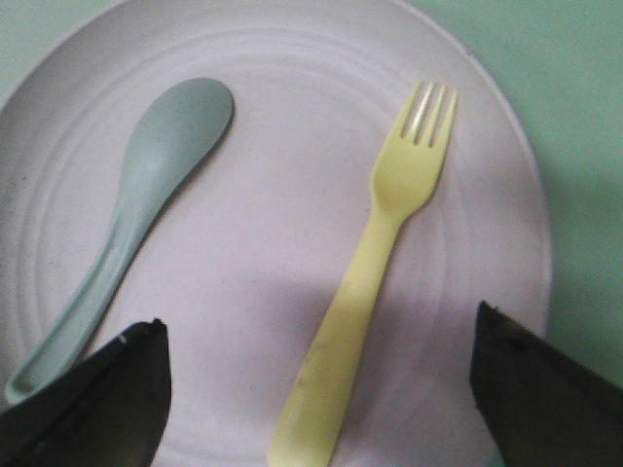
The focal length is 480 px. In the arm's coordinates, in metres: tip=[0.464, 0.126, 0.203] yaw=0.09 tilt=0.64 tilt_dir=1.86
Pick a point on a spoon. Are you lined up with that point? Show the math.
Spoon: at (182, 125)
Spot straight below the gripper: (344, 352)
Offset right in the image ≈ -0.063 m
Offset up in the image ≈ 0.092 m
Image right, in the arm's axes = (cos(yaw), sin(yaw)) = (cos(0.09), sin(0.09)) = (0.996, 0.090)
Image up, in the arm's axes = (-sin(yaw), cos(yaw)) = (-0.090, 0.996)
Move = offset right * image right + offset up * image up = -0.063 * (0.996, 0.090) + 0.092 * (-0.090, 0.996) = (-0.071, 0.086) m
New position = tip + move = (0.464, 0.126) + (-0.071, 0.086) = (0.393, 0.212) m
Length of the move = sqrt((-0.071)^2 + 0.086^2) = 0.112 m
Lined up (within 0.02 m)? 0.112 >= 0.02, so no
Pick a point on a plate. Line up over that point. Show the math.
Plate: at (238, 267)
Spot straight below the gripper: (344, 352)
Offset right in the image ≈ -0.043 m
Offset up in the image ≈ 0.035 m
Image right, in the arm's axes = (cos(yaw), sin(yaw)) = (cos(0.09), sin(0.09)) = (0.996, 0.090)
Image up, in the arm's axes = (-sin(yaw), cos(yaw)) = (-0.090, 0.996)
Move = offset right * image right + offset up * image up = -0.043 * (0.996, 0.090) + 0.035 * (-0.090, 0.996) = (-0.046, 0.031) m
New position = tip + move = (0.464, 0.126) + (-0.046, 0.031) = (0.418, 0.157) m
Length of the move = sqrt((-0.046)^2 + 0.031^2) = 0.055 m
Lined up before moving (within 0.02 m)? 0.055 >= 0.02, so no
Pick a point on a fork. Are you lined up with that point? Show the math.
Fork: at (410, 162)
Spot straight below the gripper: (344, 352)
Offset right in the image ≈ 0.029 m
Offset up in the image ≈ 0.075 m
Image right, in the arm's axes = (cos(yaw), sin(yaw)) = (cos(0.09), sin(0.09)) = (0.996, 0.090)
Image up, in the arm's axes = (-sin(yaw), cos(yaw)) = (-0.090, 0.996)
Move = offset right * image right + offset up * image up = 0.029 * (0.996, 0.090) + 0.075 * (-0.090, 0.996) = (0.022, 0.077) m
New position = tip + move = (0.464, 0.126) + (0.022, 0.077) = (0.486, 0.203) m
Length of the move = sqrt(0.022^2 + 0.077^2) = 0.080 m
Lined up (within 0.02 m)? 0.080 >= 0.02, so no
